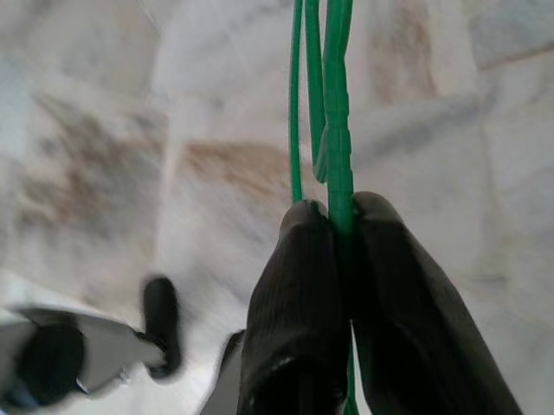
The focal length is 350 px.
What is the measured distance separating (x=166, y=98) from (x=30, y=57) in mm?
403

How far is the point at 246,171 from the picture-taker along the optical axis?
2.207 ft

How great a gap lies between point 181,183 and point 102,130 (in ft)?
0.706

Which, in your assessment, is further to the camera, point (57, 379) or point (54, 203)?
point (54, 203)

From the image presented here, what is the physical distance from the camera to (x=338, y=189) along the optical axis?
0.077m

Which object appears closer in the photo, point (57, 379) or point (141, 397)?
point (57, 379)

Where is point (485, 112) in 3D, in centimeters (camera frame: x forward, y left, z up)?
(64.5, -38.1, 16.8)

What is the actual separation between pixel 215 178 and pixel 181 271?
7.51 inches

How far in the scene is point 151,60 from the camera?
741 millimetres

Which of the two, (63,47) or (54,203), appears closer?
(54,203)

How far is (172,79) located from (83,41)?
0.913 ft

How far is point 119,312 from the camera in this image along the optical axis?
0.680 m

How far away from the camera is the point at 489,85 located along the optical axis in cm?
64.9

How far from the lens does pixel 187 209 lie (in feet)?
2.233

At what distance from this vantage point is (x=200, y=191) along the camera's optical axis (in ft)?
2.234

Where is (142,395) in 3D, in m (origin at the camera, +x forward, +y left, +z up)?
(0.663, 0.260, -0.366)

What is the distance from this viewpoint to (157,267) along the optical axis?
67.7cm
